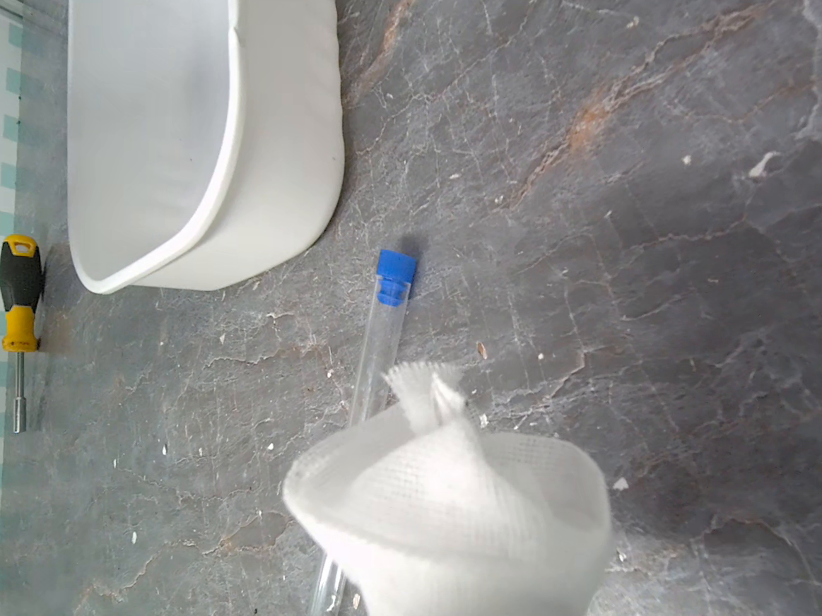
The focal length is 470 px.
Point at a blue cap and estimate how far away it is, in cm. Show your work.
Location: (394, 265)
Edge pixels: (387, 304), (399, 253)
Span in pixels = √((399 - 387)² + (304 - 253)²) = 52 px
True span ≈ 2.0 cm
Depth = focal length × true span / span in pixels = 470 × 2.0 / 52 = 18.1 cm
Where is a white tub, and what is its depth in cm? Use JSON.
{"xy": [210, 126], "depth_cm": 30.1}
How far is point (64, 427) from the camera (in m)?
0.429
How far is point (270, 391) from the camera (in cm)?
25.7
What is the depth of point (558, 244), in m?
0.167
